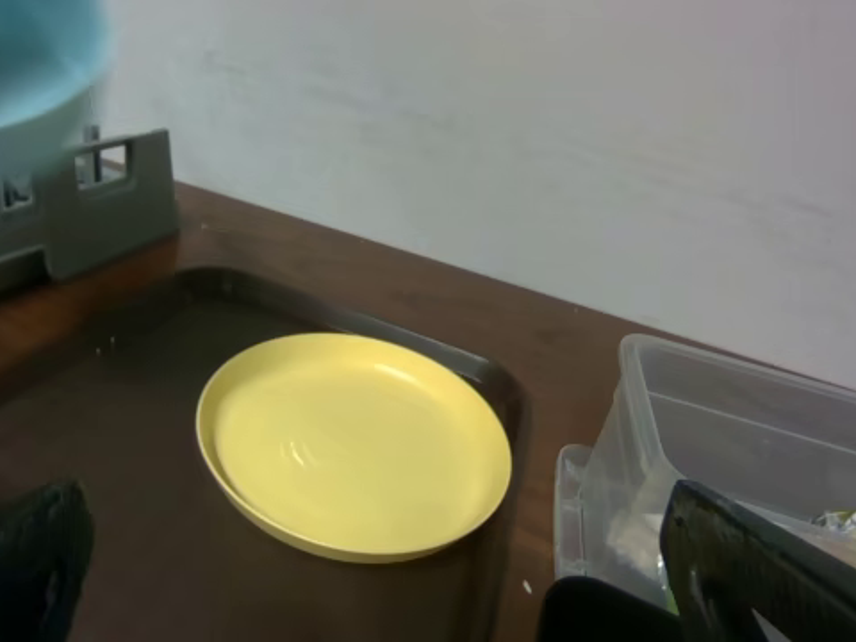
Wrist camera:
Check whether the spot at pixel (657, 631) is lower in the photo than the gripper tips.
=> Yes.
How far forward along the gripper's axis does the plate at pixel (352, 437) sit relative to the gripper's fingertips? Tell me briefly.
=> 0.222m forward.
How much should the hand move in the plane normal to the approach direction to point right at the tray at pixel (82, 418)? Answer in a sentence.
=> The gripper should go 0.166m left and 0.119m down.
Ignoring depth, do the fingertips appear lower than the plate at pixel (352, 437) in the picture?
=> Yes.
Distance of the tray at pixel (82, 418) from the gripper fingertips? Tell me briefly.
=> My estimate: 0.290m.
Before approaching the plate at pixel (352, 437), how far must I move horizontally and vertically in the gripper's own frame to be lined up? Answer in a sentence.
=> Move the gripper 0.012m left and 0.144m down.
